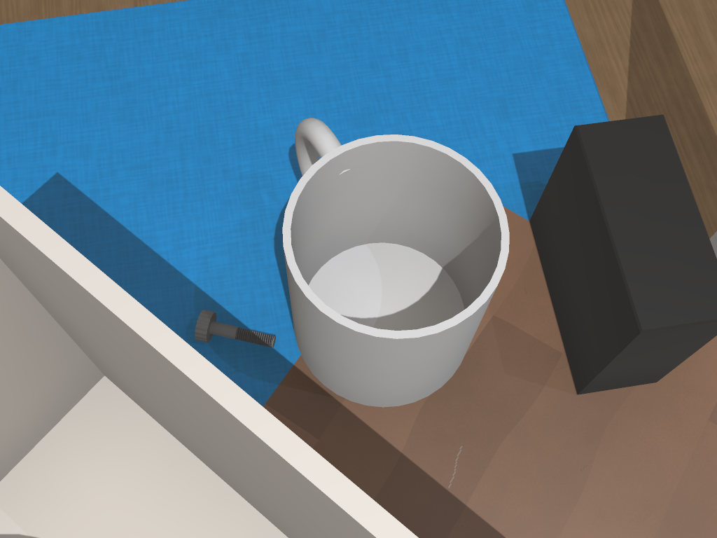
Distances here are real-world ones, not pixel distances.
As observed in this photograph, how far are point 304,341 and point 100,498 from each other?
109 mm

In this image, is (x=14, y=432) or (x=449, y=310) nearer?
(x=14, y=432)

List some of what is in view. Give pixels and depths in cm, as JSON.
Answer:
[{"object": "box", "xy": [625, 255], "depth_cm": 31.1}, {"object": "bolt", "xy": [227, 330], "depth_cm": 37.5}]

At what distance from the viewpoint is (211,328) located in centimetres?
37.6

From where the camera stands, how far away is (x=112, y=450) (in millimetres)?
359

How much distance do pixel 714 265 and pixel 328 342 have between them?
0.148 meters

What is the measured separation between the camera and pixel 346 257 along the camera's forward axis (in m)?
0.398

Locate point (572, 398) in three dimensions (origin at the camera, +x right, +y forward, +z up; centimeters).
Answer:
(9.8, 37.7, -5.9)

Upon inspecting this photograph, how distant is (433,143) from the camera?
319 mm

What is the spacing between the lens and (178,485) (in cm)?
35.4

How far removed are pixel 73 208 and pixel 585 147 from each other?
246 mm

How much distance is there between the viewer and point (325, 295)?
0.390 meters

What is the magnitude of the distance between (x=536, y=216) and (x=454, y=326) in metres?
0.130

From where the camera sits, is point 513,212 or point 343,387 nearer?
point 343,387

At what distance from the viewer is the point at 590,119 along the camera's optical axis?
43.9cm

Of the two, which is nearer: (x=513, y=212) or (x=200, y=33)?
(x=513, y=212)

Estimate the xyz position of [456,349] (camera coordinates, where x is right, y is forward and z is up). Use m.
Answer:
(0.039, 0.327, -0.032)

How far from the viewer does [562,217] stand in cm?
36.4
